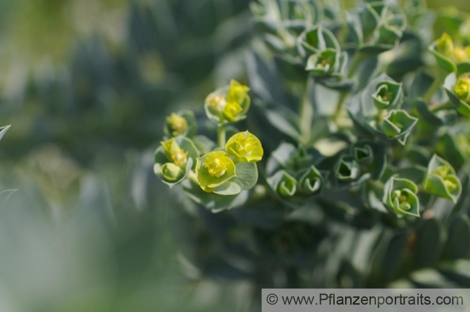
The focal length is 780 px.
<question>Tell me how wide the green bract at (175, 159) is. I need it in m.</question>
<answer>0.015 m</answer>
